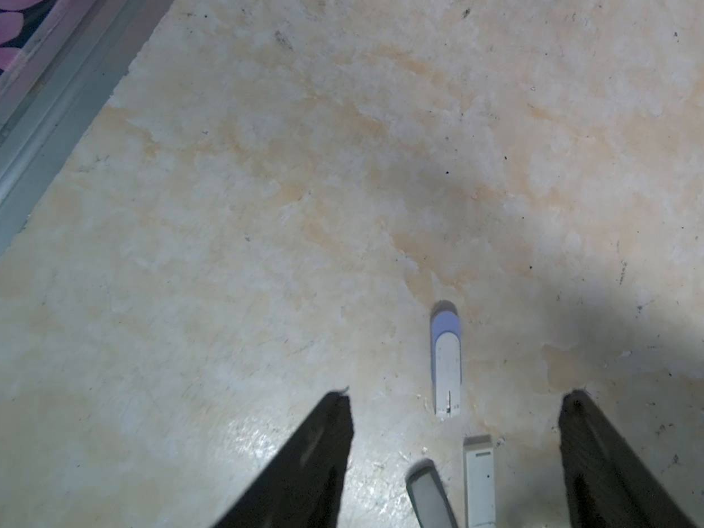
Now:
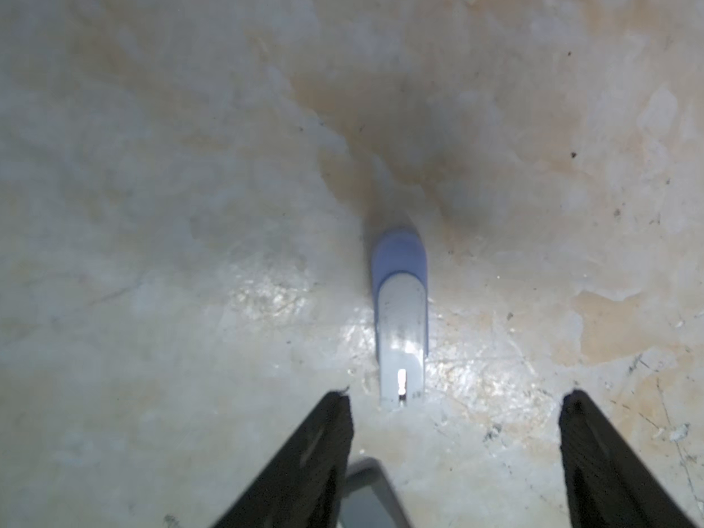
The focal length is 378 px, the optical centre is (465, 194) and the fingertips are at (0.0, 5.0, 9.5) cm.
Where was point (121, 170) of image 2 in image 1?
[312, 283]
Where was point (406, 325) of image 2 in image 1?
[450, 363]
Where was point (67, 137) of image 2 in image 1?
[291, 268]
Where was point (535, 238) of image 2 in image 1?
[515, 313]
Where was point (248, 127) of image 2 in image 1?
[372, 260]
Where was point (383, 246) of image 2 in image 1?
[436, 318]
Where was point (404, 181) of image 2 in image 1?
[445, 284]
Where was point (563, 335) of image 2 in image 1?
[536, 373]
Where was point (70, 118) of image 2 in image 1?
[294, 259]
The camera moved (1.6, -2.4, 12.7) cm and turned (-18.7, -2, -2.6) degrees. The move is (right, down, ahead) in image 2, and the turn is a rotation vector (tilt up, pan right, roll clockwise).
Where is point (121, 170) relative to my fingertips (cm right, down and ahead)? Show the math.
Match in image 1: (312, 283)
Lens distortion: small
Without the rotation = (312, 283) rotated by (18.7, 2, 2.6) degrees = (329, 151)
Shift in x = 329 - 121 = 208 px
Pixels from centre = 329 - 465 = -136 px
Depth = (focal length * move right - pixels from centre * move ahead) / shift = (378 * 1.6 - (-136) * 12.7) / 208 = (604.8 - (-1727.2)) / 208 = 2332 / 208 = 11.2 cm
Right of the camera = (x - centre x) * depth / focal length = (121 - 465) * 11.2 / 378 = -10.2 cm
Down from the camera = (y - centre y) * depth / focal length = (170 - 194) * 11.2 / 378 = -0.7 cm
From the fingertips = (right, down, depth) - fingertips = (-10.2, -0.7, 11.2) - (0.0, 5.0, 9.5) = (-10.2, -5.7, 1.7) cm
Between the fingers? no
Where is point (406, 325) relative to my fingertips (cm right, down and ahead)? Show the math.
Match in image 1: (450, 363)
Lens distortion: small, but non-square pixels can throw off triangulation
Depth by eye ≈ 12.6 cm
Right of the camera ≈ -1.9 cm
Down from the camera ≈ 4.1 cm
From the fingertips = (right, down, depth) - fingertips = (-1.9, 4.1, 12.6) - (0.0, 5.0, 9.5) = (-1.9, -0.9, 3.1) cm
Between the fingers? no
